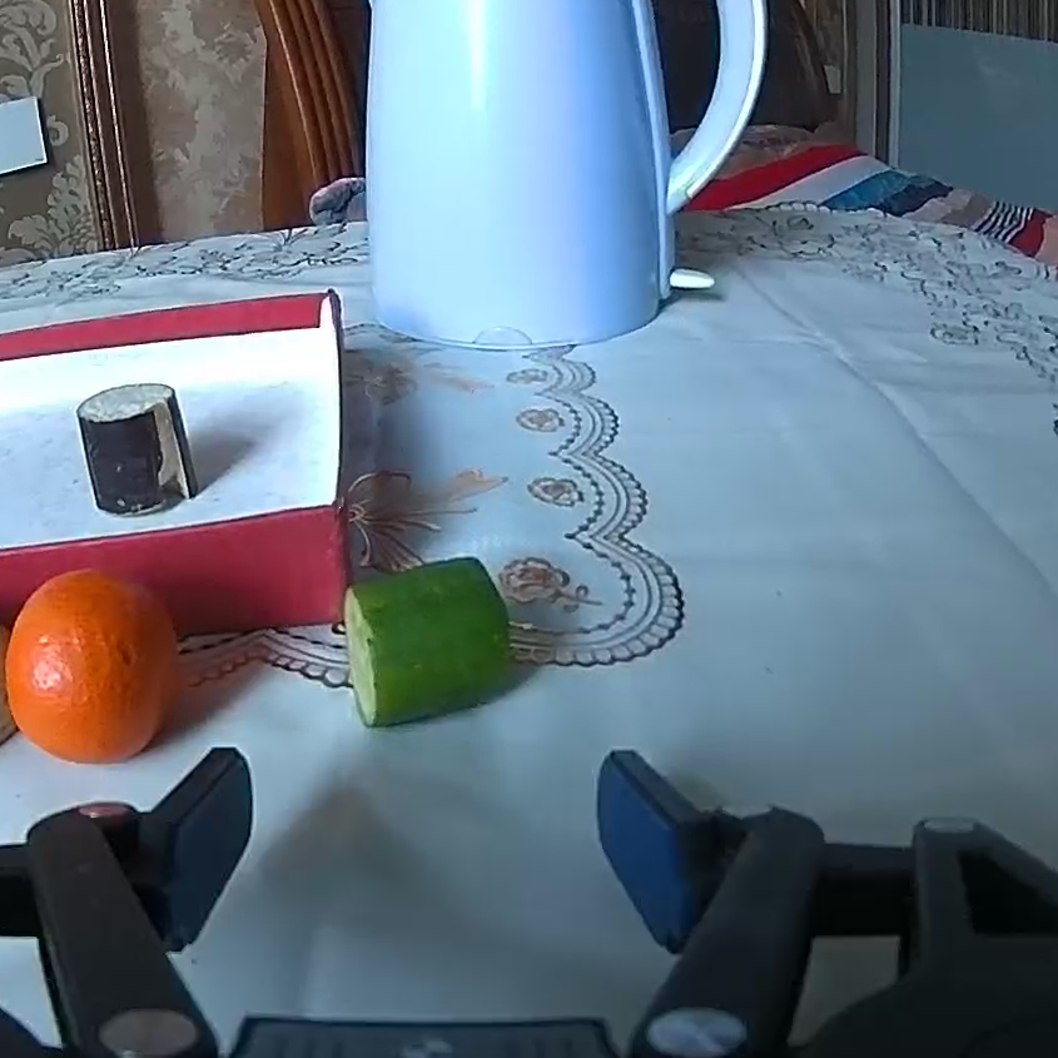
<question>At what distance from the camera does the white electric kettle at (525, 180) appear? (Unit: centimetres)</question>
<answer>Looks like 40.4 cm.</answer>
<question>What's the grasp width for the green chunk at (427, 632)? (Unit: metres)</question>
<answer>Just about 0.035 m.</answer>
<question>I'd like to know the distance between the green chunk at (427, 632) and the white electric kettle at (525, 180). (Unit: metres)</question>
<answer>I'd say 0.280 m.</answer>
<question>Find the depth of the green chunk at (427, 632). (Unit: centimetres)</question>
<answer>I'd estimate 19.8 cm.</answer>
